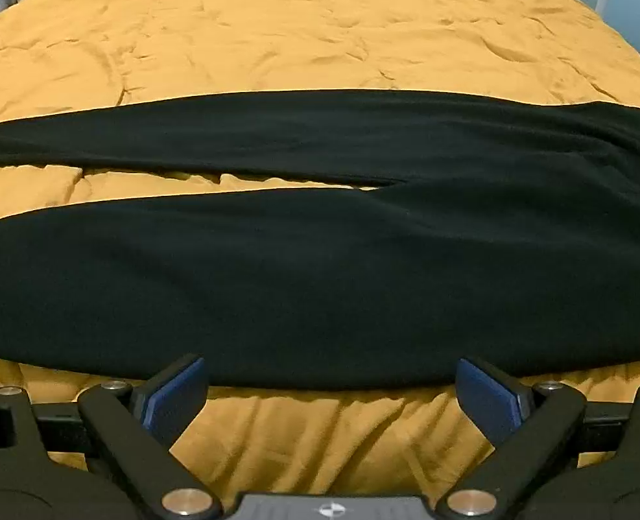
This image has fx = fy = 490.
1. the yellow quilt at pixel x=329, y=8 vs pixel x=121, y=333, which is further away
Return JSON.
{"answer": "yellow quilt at pixel x=329, y=8"}
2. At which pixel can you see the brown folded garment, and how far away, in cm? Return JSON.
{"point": null, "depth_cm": null}
